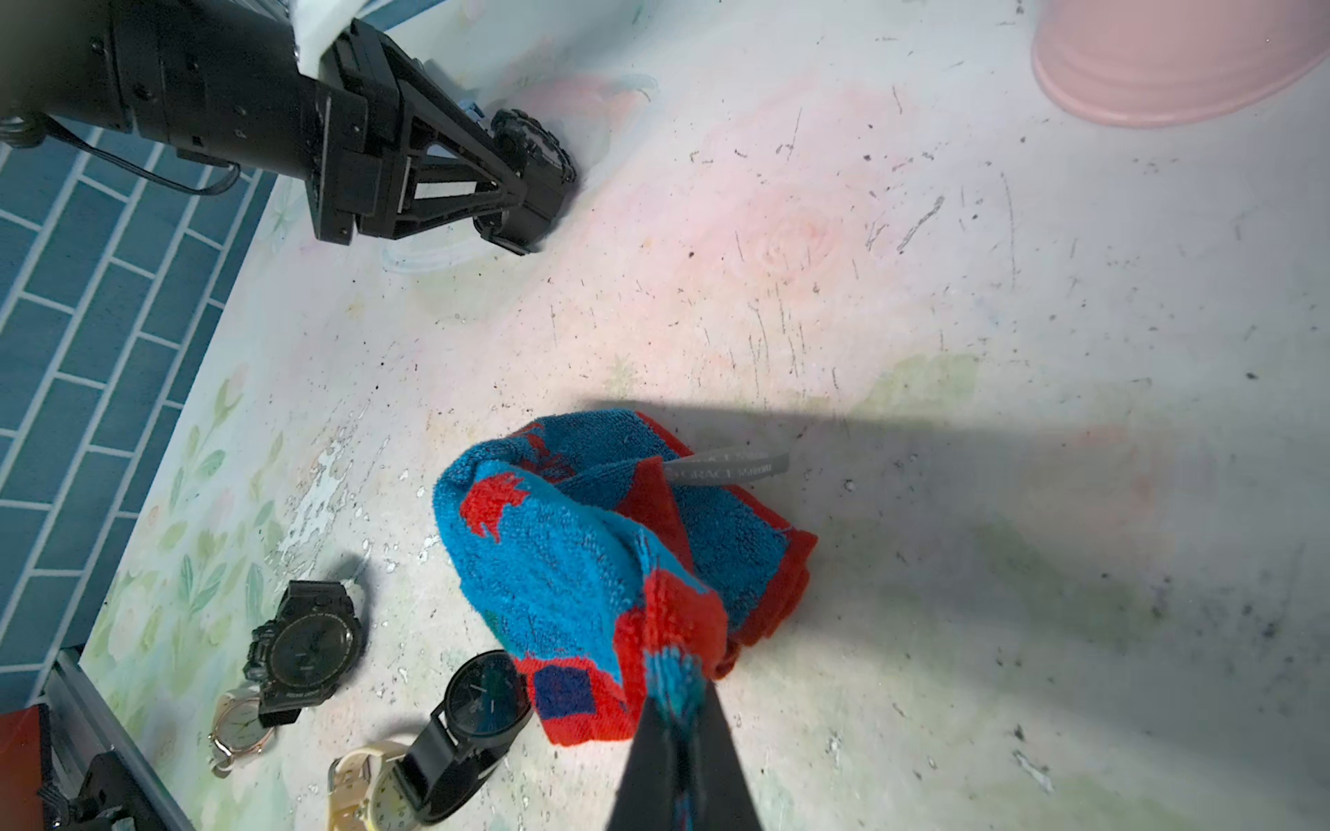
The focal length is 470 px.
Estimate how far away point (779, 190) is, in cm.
24.6
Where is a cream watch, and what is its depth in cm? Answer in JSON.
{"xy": [237, 737], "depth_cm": 29.9}
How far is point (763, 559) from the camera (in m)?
0.187
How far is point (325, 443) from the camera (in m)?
0.374
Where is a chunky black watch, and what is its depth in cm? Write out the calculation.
Pixel: (307, 645)
Edges: (262, 625), (337, 682)
Apparent span = sqrt((337 - 262)^2 + (682 - 625)^2) = 94 px
Real span: about 5.2 cm
Depth = focal length * real span / apparent span = 470 * 5.2 / 94 = 26.0 cm
